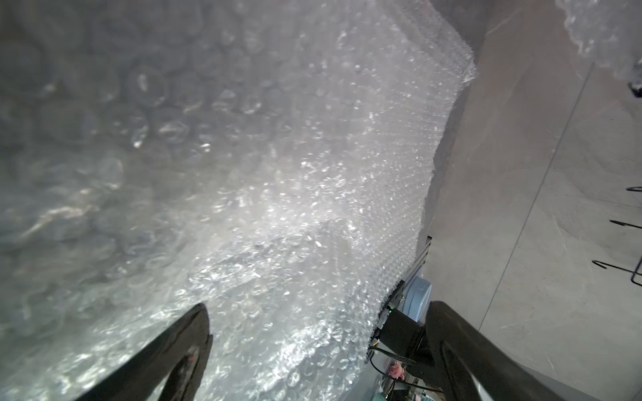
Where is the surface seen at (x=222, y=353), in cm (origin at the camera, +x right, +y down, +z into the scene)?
(-6.2, 9.5, 14.4)

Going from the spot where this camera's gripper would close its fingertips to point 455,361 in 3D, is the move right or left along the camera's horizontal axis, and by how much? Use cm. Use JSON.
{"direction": "right", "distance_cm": 4.9}

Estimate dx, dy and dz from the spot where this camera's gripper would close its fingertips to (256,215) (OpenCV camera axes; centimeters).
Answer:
(-3.7, -3.9, 3.8)

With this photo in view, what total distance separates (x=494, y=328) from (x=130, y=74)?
865 mm

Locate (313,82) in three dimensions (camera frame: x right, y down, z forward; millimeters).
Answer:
(-3, -63, 133)

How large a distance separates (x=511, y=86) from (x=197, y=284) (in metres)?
0.674

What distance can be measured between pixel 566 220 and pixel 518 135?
0.200 metres

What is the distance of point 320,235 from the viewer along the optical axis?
0.182 m

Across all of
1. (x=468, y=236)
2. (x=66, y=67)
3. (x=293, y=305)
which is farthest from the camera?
(x=468, y=236)

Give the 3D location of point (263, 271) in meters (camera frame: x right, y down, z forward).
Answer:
(-0.038, 0.048, 0.151)

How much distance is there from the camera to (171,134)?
0.090 meters

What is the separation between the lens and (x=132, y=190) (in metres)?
0.085

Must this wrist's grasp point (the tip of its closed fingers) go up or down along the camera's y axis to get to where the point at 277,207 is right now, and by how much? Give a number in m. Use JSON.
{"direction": "up", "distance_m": 0.043}

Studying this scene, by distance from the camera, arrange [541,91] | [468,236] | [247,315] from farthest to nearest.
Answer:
[468,236] > [541,91] > [247,315]

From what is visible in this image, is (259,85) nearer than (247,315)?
Yes

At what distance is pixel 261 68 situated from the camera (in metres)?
0.108

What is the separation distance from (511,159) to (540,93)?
13.3 centimetres

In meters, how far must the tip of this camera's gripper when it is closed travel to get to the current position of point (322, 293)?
0.118

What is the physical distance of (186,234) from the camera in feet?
0.347

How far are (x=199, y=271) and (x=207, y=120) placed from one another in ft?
0.234

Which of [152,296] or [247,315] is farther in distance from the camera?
[247,315]

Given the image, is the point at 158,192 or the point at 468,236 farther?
the point at 468,236

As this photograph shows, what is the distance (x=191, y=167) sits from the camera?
0.099 metres

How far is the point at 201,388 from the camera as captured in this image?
0.139m

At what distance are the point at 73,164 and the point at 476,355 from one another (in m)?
0.138

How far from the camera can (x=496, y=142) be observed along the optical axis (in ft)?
1.754

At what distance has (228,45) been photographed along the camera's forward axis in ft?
0.312
